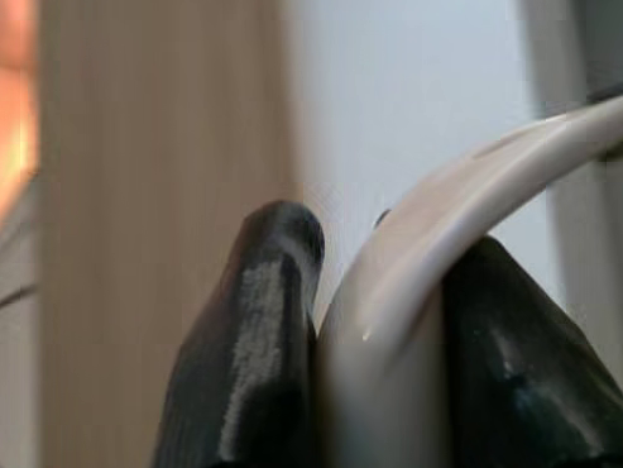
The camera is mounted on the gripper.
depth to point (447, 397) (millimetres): 64
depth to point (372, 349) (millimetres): 61
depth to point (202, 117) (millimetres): 859
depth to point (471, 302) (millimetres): 62
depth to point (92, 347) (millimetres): 746
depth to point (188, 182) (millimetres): 827
